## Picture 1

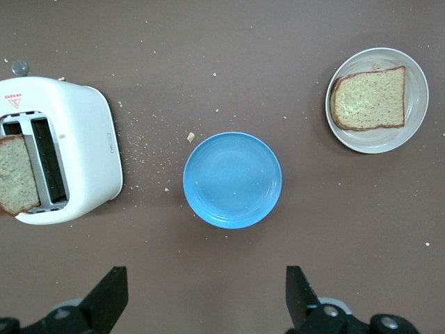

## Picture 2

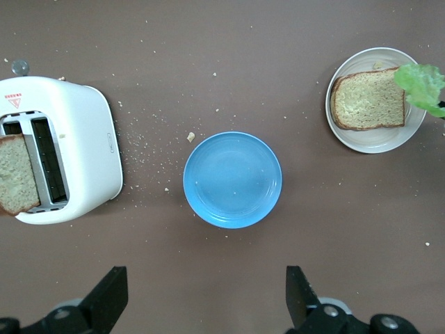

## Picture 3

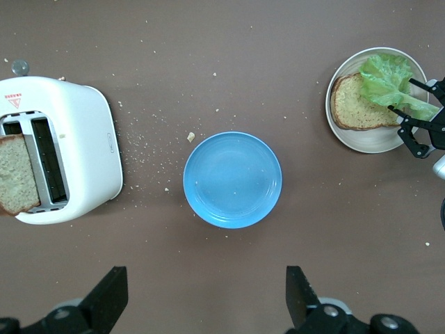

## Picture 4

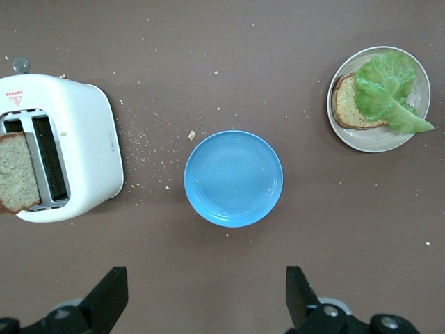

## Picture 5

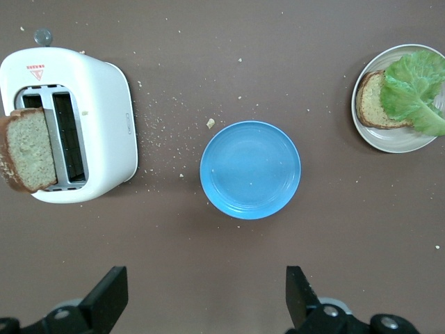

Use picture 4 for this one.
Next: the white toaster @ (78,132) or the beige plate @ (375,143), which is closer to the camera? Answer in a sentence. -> Pretty sure it's the white toaster.
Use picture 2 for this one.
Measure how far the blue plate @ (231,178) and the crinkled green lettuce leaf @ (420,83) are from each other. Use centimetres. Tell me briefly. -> 35.9cm
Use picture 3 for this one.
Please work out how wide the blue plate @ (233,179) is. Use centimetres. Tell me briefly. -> The blue plate @ (233,179): about 19.8cm.
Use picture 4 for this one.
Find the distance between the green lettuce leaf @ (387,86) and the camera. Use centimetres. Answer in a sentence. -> That's 48.2cm.
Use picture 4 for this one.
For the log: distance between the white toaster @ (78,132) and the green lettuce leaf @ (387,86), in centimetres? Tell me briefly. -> 52.8cm
